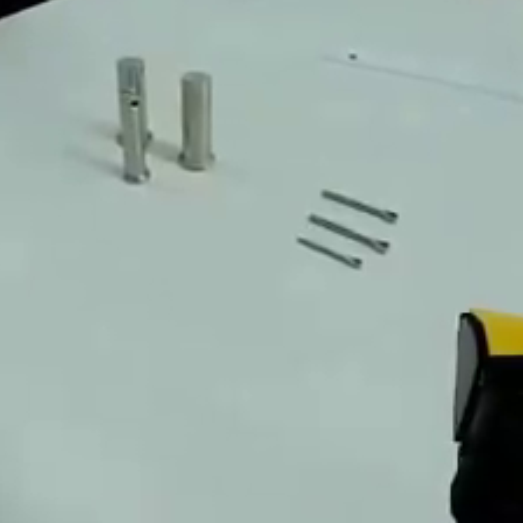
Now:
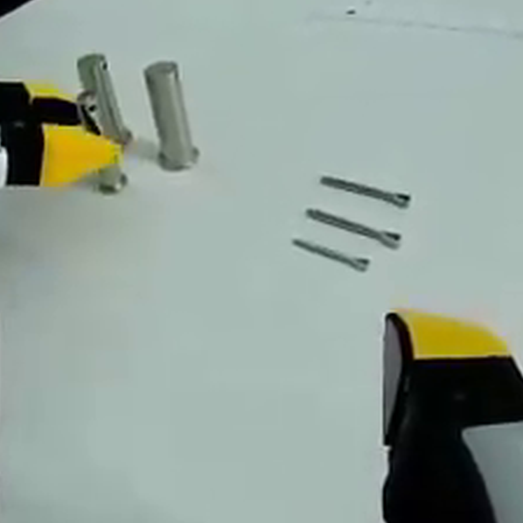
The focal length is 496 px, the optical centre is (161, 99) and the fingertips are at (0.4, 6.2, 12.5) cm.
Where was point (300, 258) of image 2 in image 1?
[302, 255]
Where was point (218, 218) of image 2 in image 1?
[232, 214]
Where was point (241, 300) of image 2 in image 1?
[252, 282]
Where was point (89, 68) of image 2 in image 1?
[129, 69]
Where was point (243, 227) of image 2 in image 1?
[252, 224]
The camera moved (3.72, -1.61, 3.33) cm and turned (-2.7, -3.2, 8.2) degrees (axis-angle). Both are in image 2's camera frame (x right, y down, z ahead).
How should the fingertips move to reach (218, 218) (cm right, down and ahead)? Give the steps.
In image 1: (232, 214)
Lens distortion: small
With the camera's turn undone = (232, 214) rotated by (2.7, 3.2, -8.2) degrees = (274, 178)
Parallax in x = 274 - 218 = 56 px
Pixels from centre = 274 - 161 = 113 px
Depth = (focal length * move right - pixels from centre * move ahead) / parallax = (496 * 3.72 - 113 * 3.33) / 56 = (1845.12 - 376.29) / 56 = 1468.83 / 56 = 26.2 cm
Right of the camera = (x - centre x) * depth / focal length = (218 - 161) * 26.2 / 496 = 3.0 cm
Down from the camera = (y - centre y) * depth / focal length = (218 - 99) * 26.2 / 496 = 6.3 cm
Offset = (right, down, depth) - fingertips = (3.0, 6.3, 26.2) - (0.4, 6.2, 12.5) = (2.6, 0.1, 13.7) cm
Would the fingertips close on that exact spot? no
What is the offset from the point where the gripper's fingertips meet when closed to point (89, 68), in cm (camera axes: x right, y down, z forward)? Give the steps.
In image 1: (129, 69)
Lens distortion: small
With the camera's turn undone = (129, 69) rotated by (2.7, 3.2, -8.2) degrees = (151, 49)
Parallax in x = 151 - 89 = 62 px
Pixels from centre = 151 - 161 = -10 px
Depth = (focal length * move right - pixels from centre * move ahead) / parallax = (496 * 3.72 - (-10) * 3.33) / 62 = (1845.12 - (-33.3)) / 62 = 1878.42 / 62 = 30.3 cm
Right of the camera = (x - centre x) * depth / focal length = (89 - 161) * 30.3 / 496 = -4.4 cm
Down from the camera = (y - centre y) * depth / focal length = (68 - 99) * 30.3 / 496 = -1.9 cm
Offset = (right, down, depth) - fingertips = (-4.4, -1.9, 30.3) - (0.4, 6.2, 12.5) = (-4.8, -8.1, 17.8) cm
Would the fingertips close on that exact spot? no
